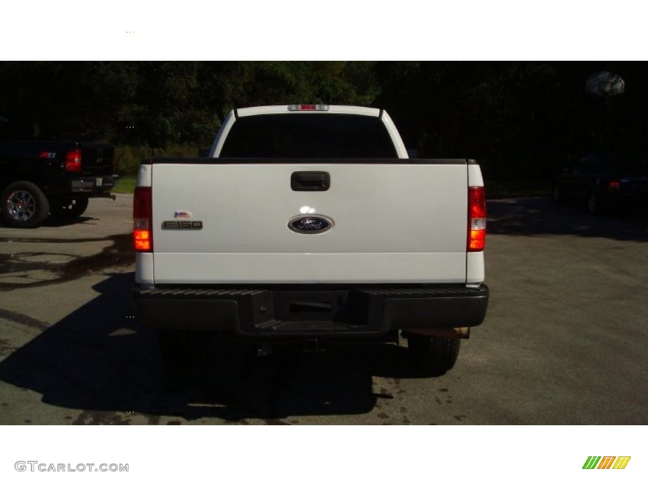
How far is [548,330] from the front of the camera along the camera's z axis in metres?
6.60

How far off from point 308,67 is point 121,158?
1998cm

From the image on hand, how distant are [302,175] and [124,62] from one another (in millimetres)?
27918

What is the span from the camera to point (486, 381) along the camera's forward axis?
5.11m

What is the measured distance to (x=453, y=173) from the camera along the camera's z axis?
4.06m

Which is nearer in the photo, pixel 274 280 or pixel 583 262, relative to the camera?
pixel 274 280

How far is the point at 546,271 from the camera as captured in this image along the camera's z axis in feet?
31.5

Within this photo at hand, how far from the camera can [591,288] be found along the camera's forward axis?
27.9 feet

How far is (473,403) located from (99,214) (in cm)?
1283

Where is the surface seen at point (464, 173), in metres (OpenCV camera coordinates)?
(0.84, -0.42, 4.06)

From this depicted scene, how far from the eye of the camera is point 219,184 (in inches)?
158

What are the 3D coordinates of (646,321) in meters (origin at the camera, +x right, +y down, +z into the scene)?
(3.26, 0.79, 6.92)

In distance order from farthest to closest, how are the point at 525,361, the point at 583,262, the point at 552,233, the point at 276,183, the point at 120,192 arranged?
the point at 120,192, the point at 552,233, the point at 583,262, the point at 525,361, the point at 276,183

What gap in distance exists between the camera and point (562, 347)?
601 centimetres

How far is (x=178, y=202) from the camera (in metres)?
4.01

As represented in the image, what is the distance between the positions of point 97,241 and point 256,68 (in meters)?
26.2

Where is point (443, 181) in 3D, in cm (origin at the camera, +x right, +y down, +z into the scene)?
(71, -37, 406)

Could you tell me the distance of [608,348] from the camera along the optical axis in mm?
5957

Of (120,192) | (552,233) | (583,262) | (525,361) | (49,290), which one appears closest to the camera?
(525,361)

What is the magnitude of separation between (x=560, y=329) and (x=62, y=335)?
184 inches

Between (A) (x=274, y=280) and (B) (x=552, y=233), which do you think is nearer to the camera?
(A) (x=274, y=280)

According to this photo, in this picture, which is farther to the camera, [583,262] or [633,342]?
[583,262]

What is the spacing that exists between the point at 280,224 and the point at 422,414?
5.15ft
